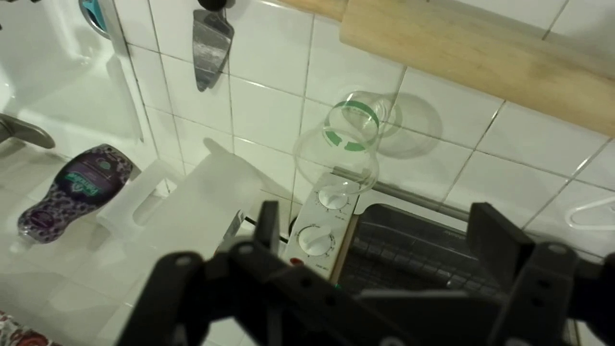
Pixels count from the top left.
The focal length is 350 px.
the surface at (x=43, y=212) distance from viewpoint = 60.4 cm
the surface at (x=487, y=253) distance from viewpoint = 14.3 cm
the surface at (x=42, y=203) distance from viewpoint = 62.1 cm
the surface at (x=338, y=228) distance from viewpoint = 45.1 cm
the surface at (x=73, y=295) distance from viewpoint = 62.4 cm
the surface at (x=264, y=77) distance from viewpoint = 47.8 cm
